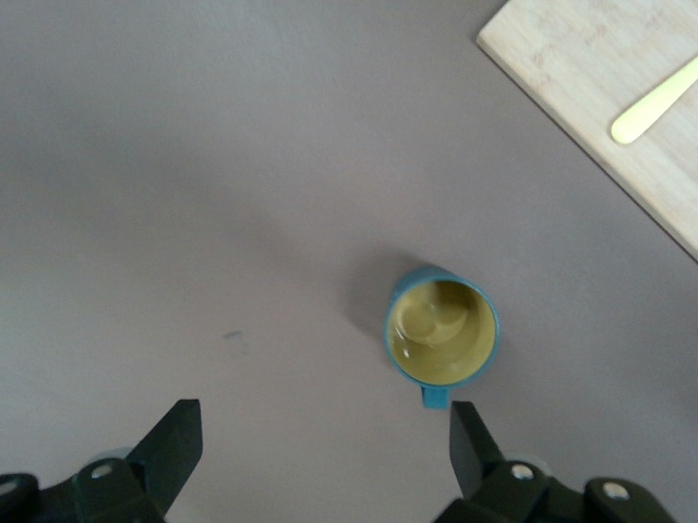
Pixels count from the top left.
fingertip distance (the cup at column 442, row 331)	9.8in.
